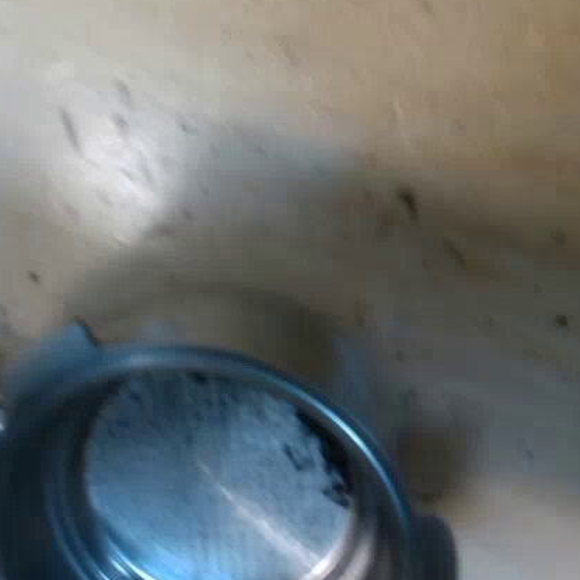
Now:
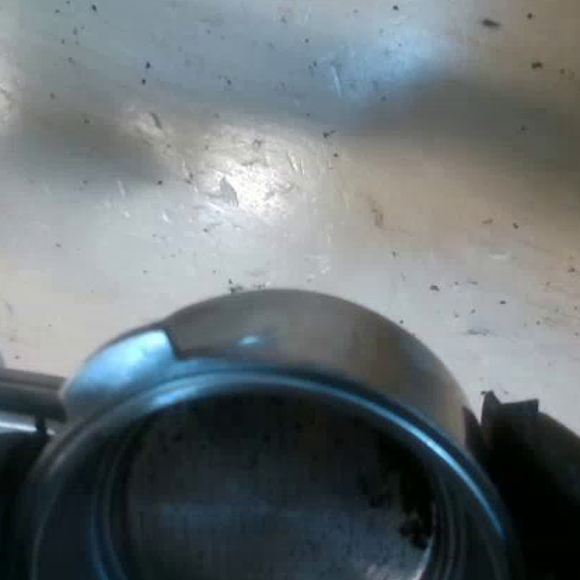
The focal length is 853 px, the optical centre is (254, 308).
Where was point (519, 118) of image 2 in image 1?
out of view
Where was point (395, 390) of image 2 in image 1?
on the gripper
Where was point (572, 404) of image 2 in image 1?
out of view
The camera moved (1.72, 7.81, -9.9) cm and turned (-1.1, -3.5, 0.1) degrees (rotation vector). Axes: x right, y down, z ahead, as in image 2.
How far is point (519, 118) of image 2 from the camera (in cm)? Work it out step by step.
In image 1: out of view, so can't triangulate
Depth: about 22.7 cm
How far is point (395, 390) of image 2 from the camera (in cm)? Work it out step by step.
In image 1: it moves with the camera, so can't triangulate
Depth: about 9.6 cm
